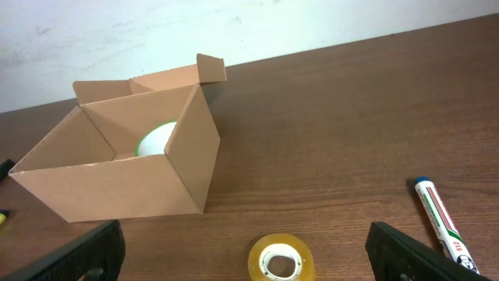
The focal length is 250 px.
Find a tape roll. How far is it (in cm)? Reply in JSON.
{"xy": [277, 245], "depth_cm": 22.8}
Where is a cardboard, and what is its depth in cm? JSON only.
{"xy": [82, 171], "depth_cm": 25.5}
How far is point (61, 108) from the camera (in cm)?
66.6
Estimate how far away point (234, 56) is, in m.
0.60
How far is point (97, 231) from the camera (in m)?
0.08
